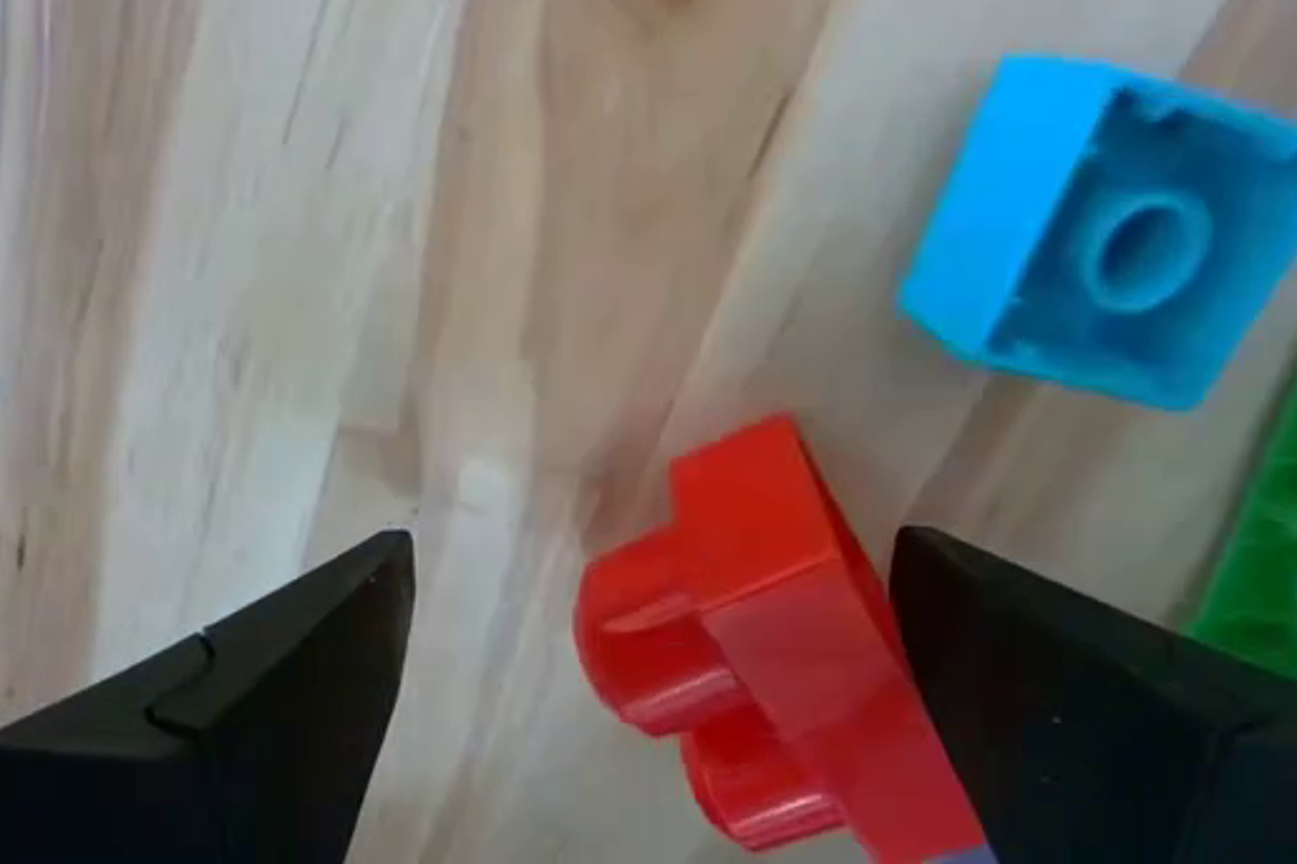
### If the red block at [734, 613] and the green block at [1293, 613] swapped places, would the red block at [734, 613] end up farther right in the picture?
Yes

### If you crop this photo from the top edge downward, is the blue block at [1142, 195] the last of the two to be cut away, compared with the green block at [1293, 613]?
No

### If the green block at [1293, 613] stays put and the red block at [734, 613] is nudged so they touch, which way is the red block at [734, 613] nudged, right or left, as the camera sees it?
Right

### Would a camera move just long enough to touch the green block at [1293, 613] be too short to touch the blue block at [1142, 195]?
No

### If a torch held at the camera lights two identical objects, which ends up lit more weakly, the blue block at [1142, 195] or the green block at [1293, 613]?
The green block

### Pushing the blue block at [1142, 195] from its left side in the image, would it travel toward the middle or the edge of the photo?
The edge

